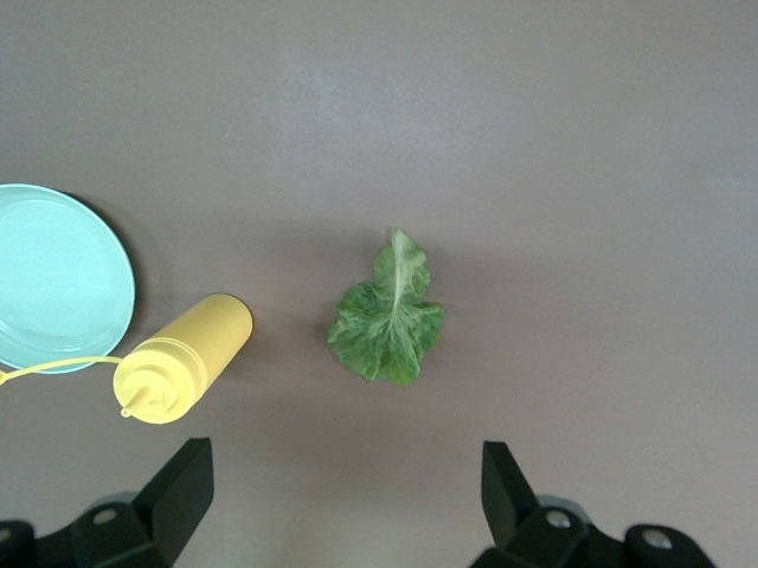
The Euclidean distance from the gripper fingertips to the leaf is 327 millimeters.
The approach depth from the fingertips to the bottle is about 181 millimeters.
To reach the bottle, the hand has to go left.
